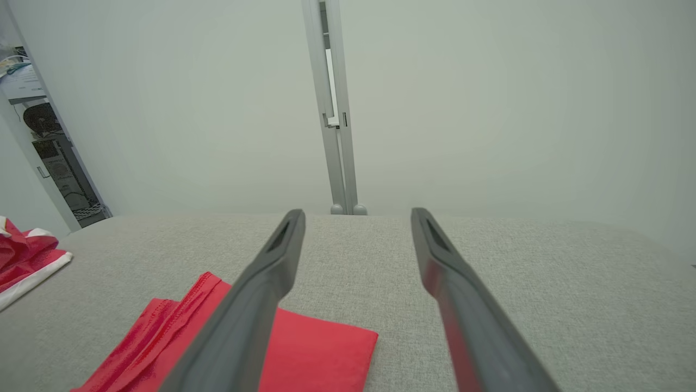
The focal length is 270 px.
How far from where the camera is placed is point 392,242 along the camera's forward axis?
1.267 ft

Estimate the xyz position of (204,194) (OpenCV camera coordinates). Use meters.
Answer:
(-0.489, -0.003, 0.911)

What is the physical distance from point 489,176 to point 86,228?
94.0 centimetres

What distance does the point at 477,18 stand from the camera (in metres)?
0.535

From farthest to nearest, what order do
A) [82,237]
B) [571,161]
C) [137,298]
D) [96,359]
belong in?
[571,161]
[82,237]
[137,298]
[96,359]

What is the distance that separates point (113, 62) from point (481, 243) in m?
1.069

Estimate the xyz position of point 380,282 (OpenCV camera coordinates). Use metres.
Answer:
(0.038, 0.100, 0.311)

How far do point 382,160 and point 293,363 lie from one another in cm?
56.9

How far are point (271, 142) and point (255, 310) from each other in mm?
746

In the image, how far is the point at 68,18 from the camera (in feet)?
2.403

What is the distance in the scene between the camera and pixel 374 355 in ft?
0.767

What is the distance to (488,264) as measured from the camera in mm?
324

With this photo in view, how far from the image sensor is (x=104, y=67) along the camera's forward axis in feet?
2.557

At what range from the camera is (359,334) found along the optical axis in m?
0.240

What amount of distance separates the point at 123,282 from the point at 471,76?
0.728 m

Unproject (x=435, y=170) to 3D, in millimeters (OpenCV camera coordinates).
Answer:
(228, -64, 694)

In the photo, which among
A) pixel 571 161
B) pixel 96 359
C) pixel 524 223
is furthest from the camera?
pixel 571 161

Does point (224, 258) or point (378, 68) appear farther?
point (378, 68)

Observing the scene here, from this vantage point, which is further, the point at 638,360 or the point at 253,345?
the point at 638,360

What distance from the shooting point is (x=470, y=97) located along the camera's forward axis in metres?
0.602

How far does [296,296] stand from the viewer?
30.1 centimetres

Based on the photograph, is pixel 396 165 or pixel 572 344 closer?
pixel 572 344

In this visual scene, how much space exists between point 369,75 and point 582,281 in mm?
549
